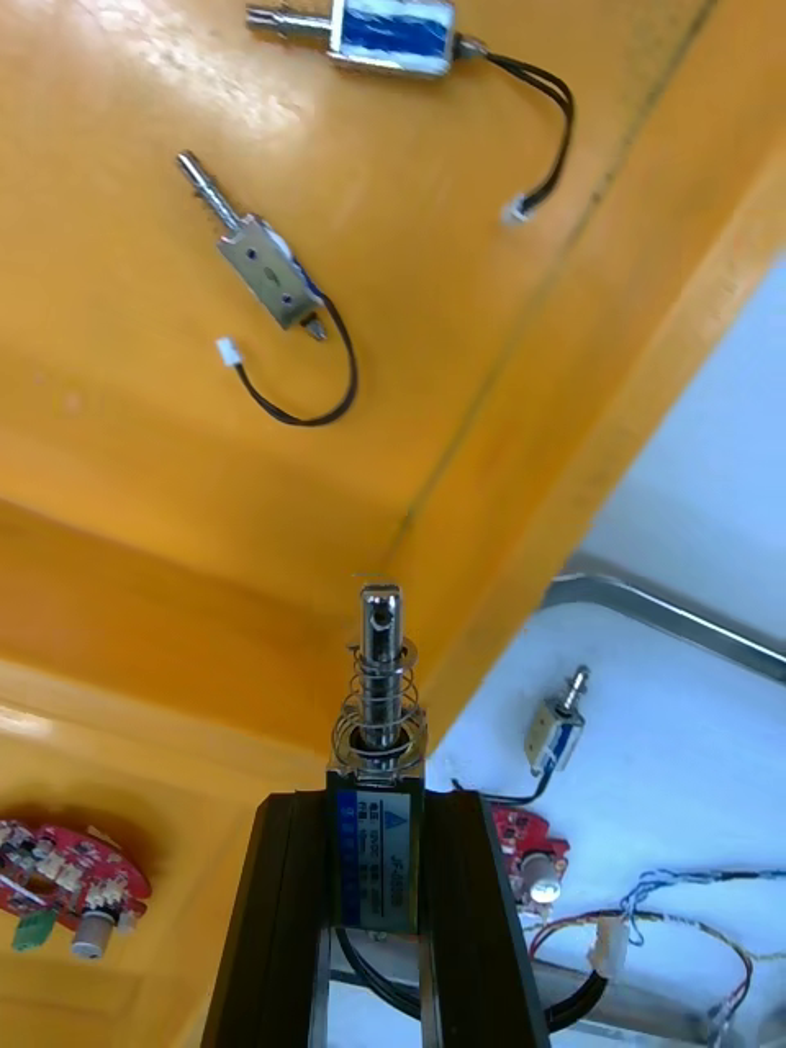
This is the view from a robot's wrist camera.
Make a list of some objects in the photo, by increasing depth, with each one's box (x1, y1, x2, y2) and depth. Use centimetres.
red circuit board: [0, 820, 151, 930], 28.6 cm
red circuit board: [491, 802, 570, 919], 31.6 cm
thin coloured wire bundle: [621, 868, 786, 946], 34.7 cm
thin coloured wire bundle: [529, 909, 753, 1048], 40.2 cm

